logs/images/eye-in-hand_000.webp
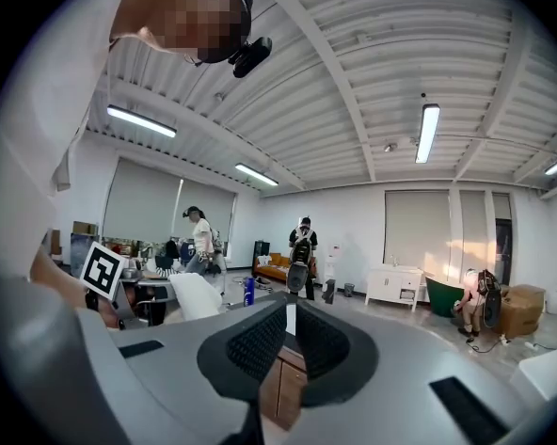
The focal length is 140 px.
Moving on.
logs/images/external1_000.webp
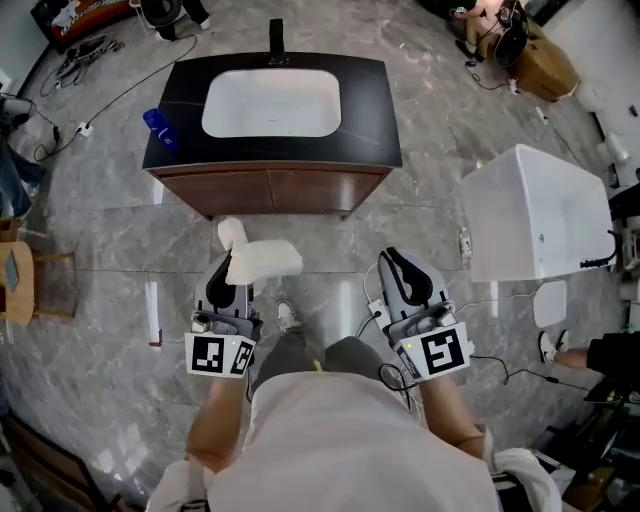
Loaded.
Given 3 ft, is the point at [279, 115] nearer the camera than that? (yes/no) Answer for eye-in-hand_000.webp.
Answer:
No.
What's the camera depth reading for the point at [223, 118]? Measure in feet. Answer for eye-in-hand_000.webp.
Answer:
About 6.4 ft.
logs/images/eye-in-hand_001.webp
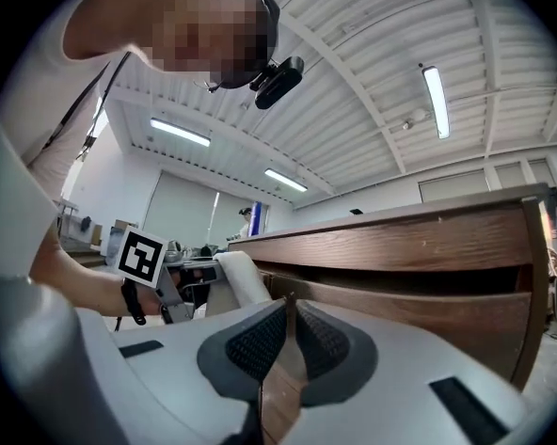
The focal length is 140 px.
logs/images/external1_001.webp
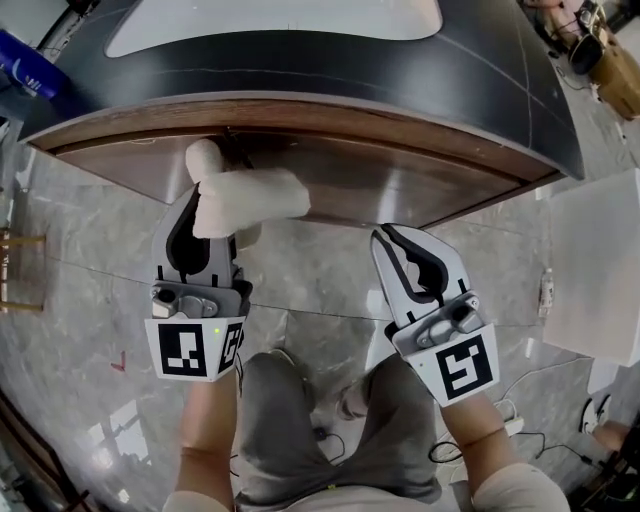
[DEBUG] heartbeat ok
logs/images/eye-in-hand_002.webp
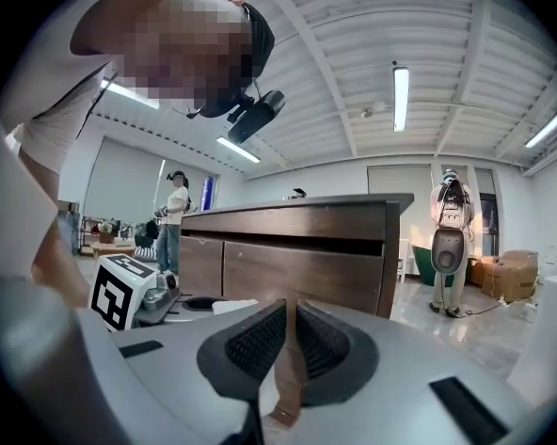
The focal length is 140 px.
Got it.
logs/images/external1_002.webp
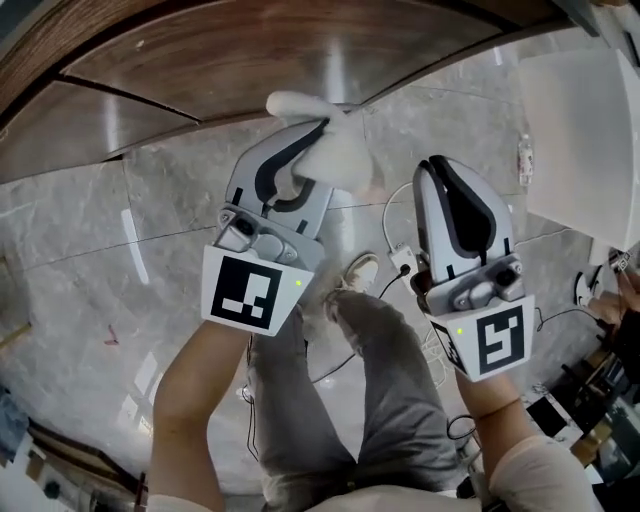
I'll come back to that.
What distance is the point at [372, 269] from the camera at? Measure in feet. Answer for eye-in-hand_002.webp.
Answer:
About 0.6 ft.
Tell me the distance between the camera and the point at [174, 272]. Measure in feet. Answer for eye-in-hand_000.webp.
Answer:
About 9.3 ft.
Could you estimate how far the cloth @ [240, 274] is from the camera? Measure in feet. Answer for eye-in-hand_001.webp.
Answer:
About 0.7 ft.
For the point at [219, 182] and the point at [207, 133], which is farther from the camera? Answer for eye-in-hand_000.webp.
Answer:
The point at [219, 182].
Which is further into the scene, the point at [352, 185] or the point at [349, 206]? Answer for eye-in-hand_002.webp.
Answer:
The point at [352, 185].
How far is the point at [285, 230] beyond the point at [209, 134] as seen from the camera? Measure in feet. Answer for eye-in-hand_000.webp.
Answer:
About 8.6 ft.
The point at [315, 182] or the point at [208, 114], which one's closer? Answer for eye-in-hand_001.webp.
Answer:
The point at [208, 114].
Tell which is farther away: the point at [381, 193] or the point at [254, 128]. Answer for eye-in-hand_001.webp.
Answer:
The point at [381, 193].
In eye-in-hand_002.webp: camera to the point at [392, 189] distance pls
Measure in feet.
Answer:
About 9.0 ft.
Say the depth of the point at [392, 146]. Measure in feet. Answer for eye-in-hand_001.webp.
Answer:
About 6.4 ft.
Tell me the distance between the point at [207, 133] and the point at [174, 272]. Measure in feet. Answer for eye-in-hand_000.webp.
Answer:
About 9.8 ft.
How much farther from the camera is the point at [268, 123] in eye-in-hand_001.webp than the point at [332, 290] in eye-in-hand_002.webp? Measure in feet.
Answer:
6.8 ft.
